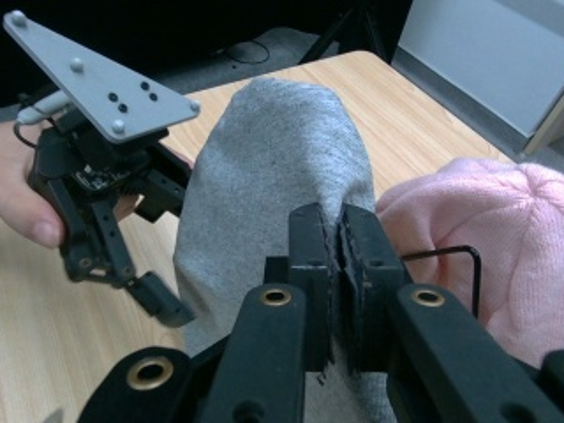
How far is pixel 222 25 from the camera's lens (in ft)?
5.141

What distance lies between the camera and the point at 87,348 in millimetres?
317

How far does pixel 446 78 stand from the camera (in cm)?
156.3

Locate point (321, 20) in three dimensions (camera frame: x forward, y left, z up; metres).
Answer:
(1.805, -0.190, 0.909)

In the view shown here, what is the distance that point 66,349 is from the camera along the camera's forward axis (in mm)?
316

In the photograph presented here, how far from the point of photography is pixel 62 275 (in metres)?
0.357

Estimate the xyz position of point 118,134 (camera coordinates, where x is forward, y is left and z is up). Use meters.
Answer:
(0.191, 0.080, 0.038)

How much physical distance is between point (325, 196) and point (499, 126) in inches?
63.40

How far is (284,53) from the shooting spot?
1.727 metres

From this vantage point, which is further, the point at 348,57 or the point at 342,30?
the point at 342,30

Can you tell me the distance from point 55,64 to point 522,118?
1564 millimetres

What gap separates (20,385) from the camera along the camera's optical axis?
0.979ft

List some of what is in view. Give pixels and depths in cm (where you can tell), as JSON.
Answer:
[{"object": "worktop", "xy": [30, 325], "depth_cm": 32.7}, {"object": "grey hat", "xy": [268, 177]}, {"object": "pink beanie", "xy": [513, 245], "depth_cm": 17.6}]

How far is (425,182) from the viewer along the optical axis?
0.651 feet

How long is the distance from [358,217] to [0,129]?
0.736 feet

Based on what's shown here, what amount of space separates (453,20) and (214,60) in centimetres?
98.0

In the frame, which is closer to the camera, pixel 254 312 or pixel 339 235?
pixel 254 312

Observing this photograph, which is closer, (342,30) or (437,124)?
(437,124)
